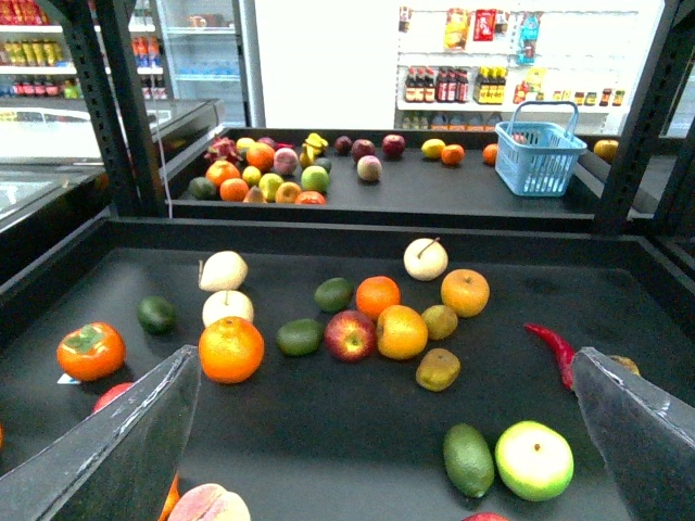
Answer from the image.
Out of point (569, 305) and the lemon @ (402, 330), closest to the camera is the lemon @ (402, 330).
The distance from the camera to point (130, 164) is 104.8 cm.
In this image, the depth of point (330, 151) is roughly 174.5 cm.
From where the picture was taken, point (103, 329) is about 65.6 cm away.
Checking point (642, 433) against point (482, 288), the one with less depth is point (642, 433).
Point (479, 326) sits 77.5 cm from the camera.
